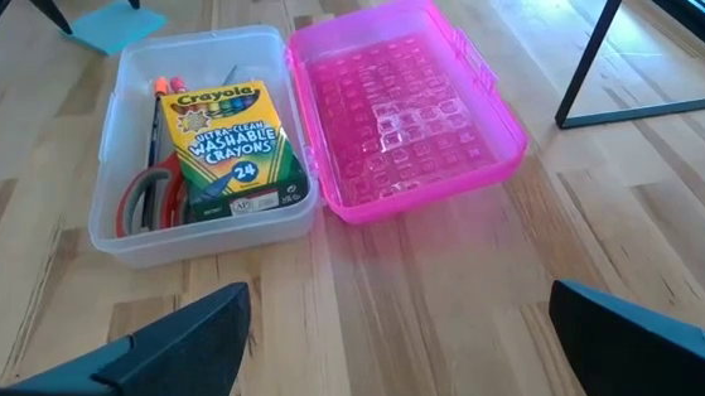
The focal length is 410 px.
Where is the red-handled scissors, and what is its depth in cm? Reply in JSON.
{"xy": [173, 208], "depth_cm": 26.6}
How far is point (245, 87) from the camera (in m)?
0.29
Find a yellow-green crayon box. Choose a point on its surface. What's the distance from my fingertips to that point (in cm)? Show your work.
Where the fingertips would meet: at (405, 299), depth ≈ 10.9 cm
Yellow-green crayon box: at (242, 170), depth ≈ 25.1 cm
Forward = object depth - fingertip depth = 25.1 - 10.9 = 14.2 cm
Right of the fingertips ≈ -8.6 cm
Down from the fingertips ≈ -5.4 cm
Total distance = sqrt(forward^2 + right^2 + down^2) = sqrt(14.2^2 + (-8.6)^2 + (-5.4)^2) = 17.5 cm
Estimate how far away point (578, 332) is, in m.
0.09
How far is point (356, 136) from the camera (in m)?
0.33
